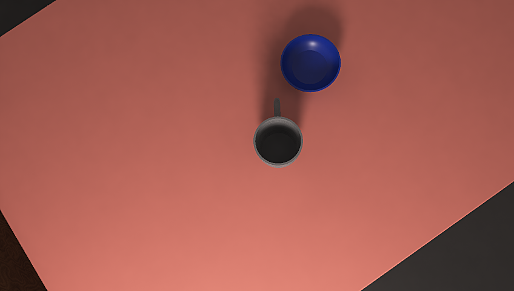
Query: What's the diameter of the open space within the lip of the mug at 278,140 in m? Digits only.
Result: 0.068
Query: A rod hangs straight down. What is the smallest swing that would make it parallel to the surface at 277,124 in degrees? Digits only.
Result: 4
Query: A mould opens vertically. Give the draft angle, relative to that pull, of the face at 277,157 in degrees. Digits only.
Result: 90
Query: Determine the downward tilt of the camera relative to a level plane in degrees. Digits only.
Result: 80
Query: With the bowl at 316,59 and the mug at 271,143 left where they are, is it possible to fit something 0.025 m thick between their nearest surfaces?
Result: yes
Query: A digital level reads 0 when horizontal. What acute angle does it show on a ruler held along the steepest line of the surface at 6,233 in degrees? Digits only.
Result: 90
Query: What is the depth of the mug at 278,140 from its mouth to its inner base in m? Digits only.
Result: 0.081
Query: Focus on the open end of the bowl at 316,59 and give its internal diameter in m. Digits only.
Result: 0.092
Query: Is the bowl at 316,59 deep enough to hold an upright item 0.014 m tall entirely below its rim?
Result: yes
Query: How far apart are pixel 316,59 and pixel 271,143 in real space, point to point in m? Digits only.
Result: 0.159
